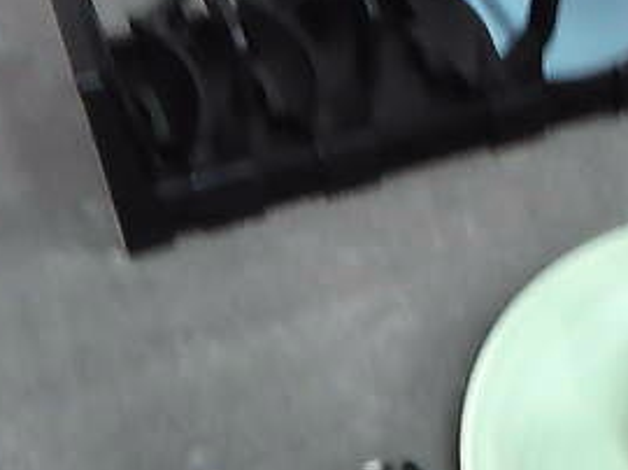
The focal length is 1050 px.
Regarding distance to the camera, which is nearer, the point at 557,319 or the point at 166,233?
the point at 557,319

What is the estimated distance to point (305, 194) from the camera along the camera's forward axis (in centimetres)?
40.6

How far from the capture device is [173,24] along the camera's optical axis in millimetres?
451

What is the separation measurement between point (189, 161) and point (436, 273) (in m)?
0.100

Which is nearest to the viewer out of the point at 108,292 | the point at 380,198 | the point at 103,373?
the point at 103,373

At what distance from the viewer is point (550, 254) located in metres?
0.379

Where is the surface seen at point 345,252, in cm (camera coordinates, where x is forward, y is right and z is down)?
(38.8, 1.2, 0.6)

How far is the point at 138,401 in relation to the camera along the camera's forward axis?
347 millimetres

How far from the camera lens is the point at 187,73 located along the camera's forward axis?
42.7 centimetres

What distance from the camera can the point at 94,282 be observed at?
0.387 metres

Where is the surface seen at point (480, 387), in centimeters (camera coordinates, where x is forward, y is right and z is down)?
(31.0, 4.9, 4.5)

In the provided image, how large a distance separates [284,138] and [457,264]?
8.3 centimetres

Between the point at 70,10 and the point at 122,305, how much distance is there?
0.103 meters

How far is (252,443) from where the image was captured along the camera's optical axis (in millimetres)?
332

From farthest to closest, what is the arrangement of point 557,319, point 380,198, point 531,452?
point 380,198, point 557,319, point 531,452

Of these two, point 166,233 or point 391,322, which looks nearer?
point 391,322

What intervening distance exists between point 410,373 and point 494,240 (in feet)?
0.225

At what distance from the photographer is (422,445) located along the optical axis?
326 millimetres

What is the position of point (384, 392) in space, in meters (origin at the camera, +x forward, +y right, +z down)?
(0.341, 0.023, 0.051)

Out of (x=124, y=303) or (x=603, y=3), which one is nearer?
(x=124, y=303)

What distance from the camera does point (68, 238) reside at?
403mm

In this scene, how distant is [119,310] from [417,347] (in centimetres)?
10.6
